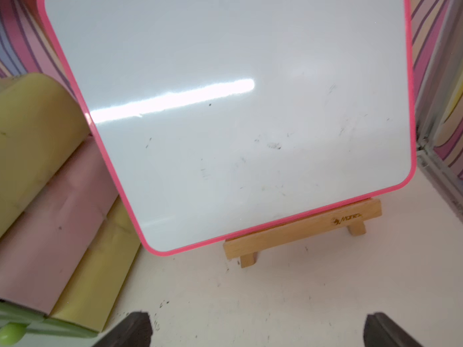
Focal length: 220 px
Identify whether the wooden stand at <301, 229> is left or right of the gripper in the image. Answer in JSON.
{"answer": "right"}
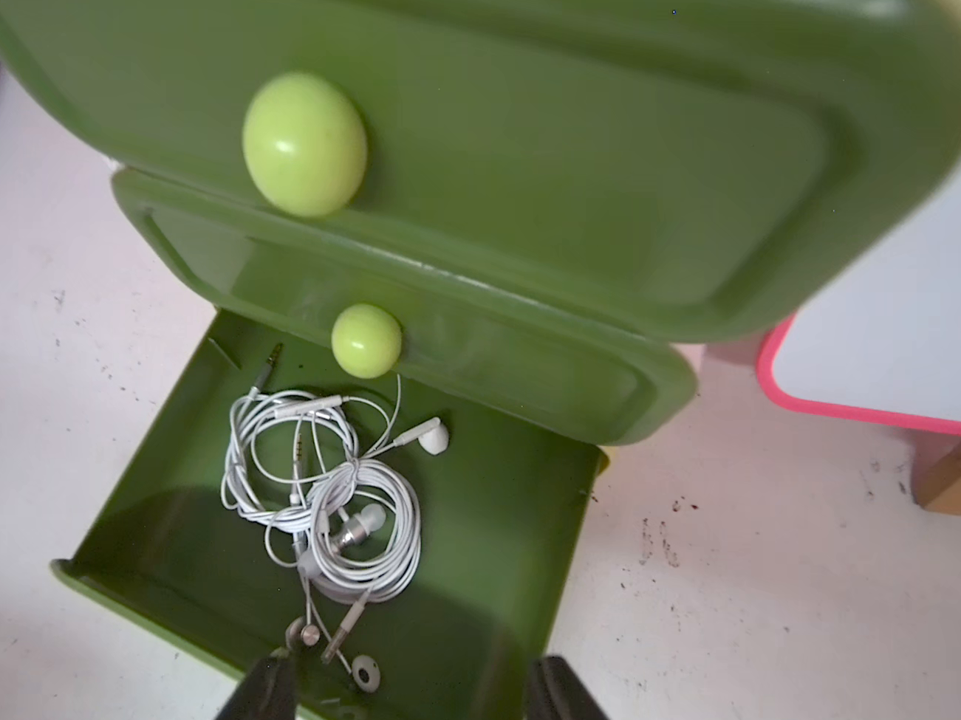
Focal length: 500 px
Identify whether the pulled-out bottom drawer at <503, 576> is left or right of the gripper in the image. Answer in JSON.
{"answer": "right"}
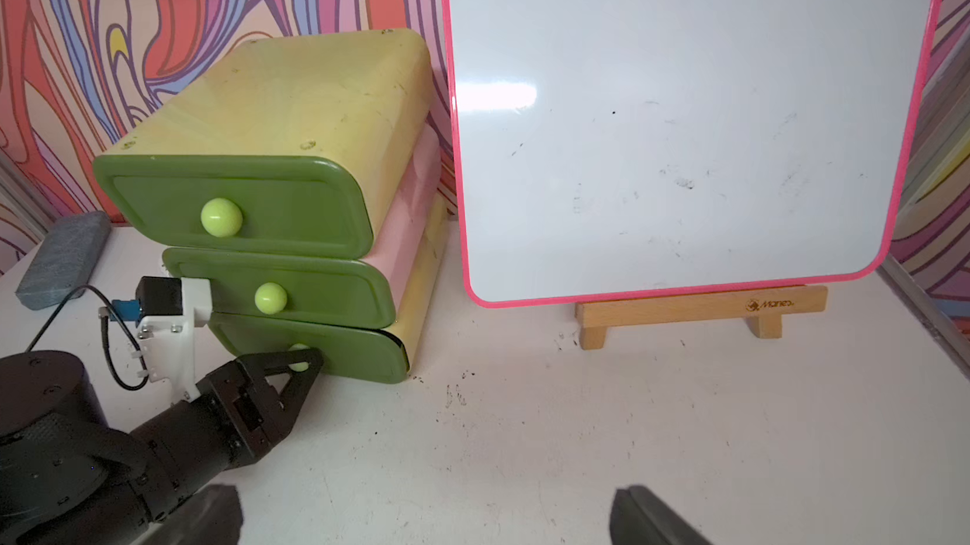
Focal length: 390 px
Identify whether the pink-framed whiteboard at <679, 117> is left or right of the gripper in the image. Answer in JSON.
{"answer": "right"}
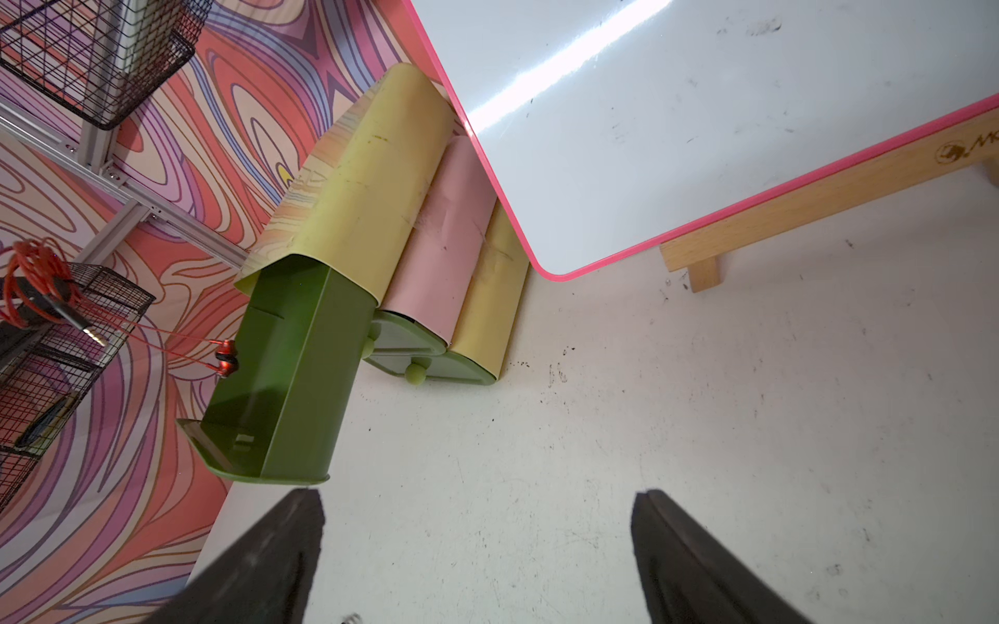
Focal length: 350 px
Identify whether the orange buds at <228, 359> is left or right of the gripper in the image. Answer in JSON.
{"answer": "left"}
